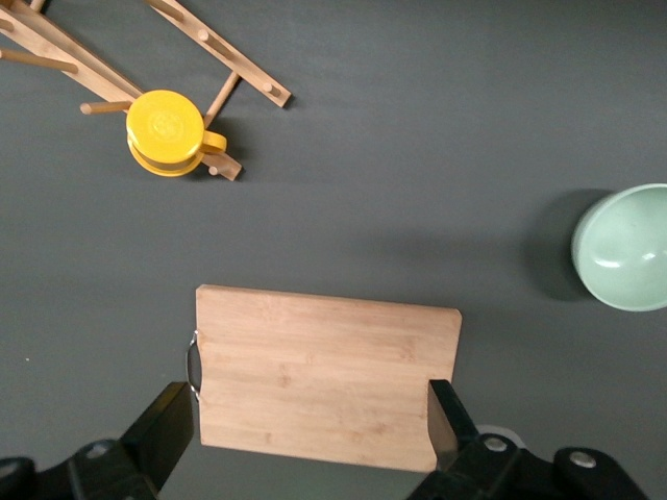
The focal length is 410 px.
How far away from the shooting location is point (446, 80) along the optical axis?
435 mm

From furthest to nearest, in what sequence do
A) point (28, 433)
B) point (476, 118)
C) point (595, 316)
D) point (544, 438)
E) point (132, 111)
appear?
point (28, 433)
point (544, 438)
point (595, 316)
point (476, 118)
point (132, 111)

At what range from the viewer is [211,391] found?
548 mm

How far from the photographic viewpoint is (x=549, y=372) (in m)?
0.514

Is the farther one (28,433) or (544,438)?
(28,433)

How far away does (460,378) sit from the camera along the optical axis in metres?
0.526

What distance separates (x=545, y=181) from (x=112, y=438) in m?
0.689

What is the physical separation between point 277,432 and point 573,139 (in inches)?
20.45

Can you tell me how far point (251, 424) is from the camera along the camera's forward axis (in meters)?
0.556

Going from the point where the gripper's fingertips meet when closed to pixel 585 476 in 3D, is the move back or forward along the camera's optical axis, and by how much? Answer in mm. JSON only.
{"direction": "back", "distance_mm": 74}

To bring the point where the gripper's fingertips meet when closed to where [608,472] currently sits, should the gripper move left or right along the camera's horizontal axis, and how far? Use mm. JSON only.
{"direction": "right", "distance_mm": 73}

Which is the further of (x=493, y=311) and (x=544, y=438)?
(x=544, y=438)

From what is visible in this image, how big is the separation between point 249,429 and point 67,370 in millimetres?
276

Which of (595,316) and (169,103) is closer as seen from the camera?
(169,103)

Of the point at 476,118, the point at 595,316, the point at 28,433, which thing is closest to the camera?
the point at 476,118

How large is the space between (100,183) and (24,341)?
267 mm

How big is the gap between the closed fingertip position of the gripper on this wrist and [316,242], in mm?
338

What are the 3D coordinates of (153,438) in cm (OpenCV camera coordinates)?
(-5.5, 5.5, 12.0)

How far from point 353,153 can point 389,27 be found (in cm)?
13.6

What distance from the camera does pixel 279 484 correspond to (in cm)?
59.5

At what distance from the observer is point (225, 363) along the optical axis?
0.533 m

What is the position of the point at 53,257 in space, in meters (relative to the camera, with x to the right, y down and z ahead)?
(-0.373, 0.005, 0.527)

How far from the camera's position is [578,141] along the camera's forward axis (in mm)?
440

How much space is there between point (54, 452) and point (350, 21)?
2.411 feet

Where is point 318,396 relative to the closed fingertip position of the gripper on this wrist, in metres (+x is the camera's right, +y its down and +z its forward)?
(-0.014, 0.126, 0.370)

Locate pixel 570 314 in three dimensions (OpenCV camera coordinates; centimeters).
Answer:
(28.7, 7.3, 49.2)

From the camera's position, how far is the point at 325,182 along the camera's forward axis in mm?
474
